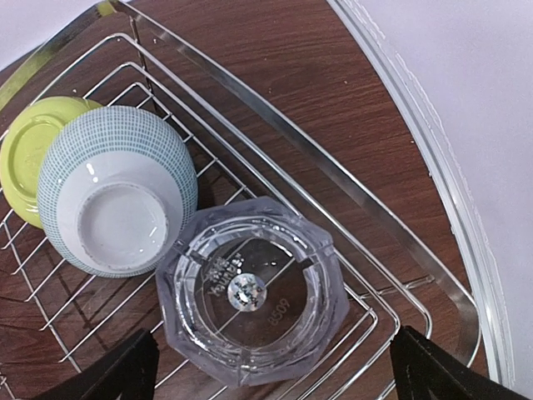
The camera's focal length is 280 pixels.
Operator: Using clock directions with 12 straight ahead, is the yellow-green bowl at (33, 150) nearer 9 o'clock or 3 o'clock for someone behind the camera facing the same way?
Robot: 9 o'clock
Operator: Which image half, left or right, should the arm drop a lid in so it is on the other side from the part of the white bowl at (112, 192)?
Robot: right
